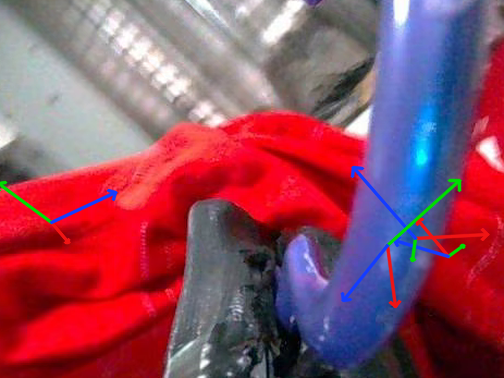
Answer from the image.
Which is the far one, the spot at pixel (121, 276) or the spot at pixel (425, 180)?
The spot at pixel (121, 276).
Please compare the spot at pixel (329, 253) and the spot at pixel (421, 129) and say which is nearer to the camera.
The spot at pixel (421, 129).
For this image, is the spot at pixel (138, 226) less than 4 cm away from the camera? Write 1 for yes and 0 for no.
0
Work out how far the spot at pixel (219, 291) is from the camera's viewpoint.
6.1 cm.
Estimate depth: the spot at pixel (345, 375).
5.8 cm.
